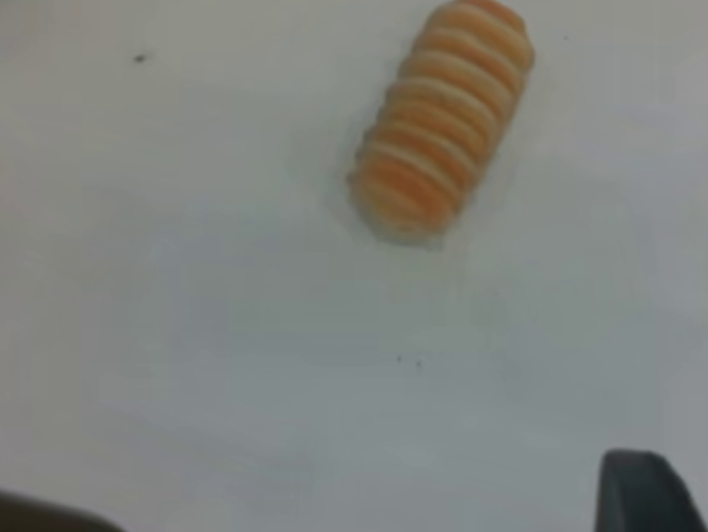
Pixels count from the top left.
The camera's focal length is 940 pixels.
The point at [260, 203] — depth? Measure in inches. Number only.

19.1

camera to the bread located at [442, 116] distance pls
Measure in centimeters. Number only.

46.0

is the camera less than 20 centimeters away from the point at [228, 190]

no

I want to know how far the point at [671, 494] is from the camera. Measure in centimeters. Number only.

11.0

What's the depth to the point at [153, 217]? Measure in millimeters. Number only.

480

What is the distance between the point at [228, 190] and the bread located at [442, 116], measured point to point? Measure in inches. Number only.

4.6

